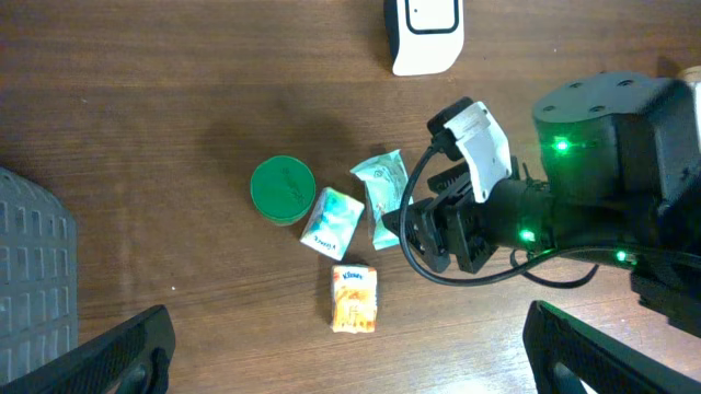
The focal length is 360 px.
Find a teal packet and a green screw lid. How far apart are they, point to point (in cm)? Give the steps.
Teal packet: at (380, 171), depth ≈ 42.1 cm
Green screw lid: at (283, 186), depth ≈ 36.2 cm
Offset across the image ≈ 10.5 cm
Depth offset = 42.1 - 36.2 = 5.9 cm
Distance = sqrt(offset across the image^2 + depth offset^2) = sqrt(10.5^2 + 5.9^2) = 12.0 cm
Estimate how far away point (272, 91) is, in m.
0.462
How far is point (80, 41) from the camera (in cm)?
42.4
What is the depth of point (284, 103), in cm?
46.2
